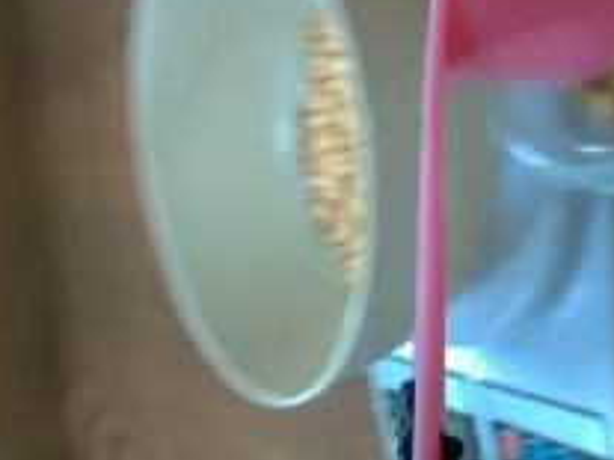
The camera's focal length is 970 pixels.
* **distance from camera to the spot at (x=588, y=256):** 28.6 centimeters
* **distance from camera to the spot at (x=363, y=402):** 47.7 centimeters
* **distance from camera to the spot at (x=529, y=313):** 30.6 centimeters
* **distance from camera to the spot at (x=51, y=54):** 91.4 centimeters
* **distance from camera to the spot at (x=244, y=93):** 38.9 centimeters
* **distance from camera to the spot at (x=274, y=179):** 39.7 centimeters
